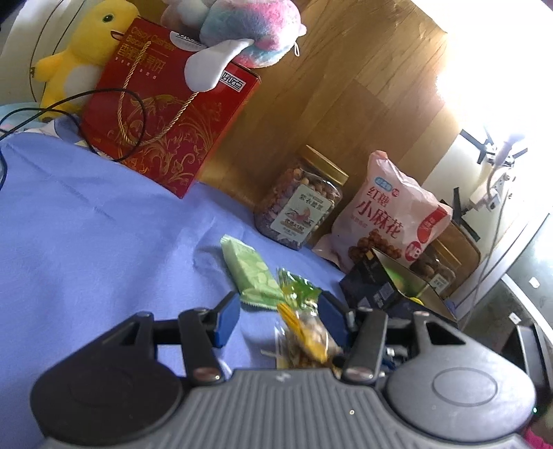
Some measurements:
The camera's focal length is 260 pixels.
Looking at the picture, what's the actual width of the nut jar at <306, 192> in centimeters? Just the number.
10.0
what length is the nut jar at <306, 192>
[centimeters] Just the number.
15.5
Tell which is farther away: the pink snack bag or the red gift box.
pink snack bag
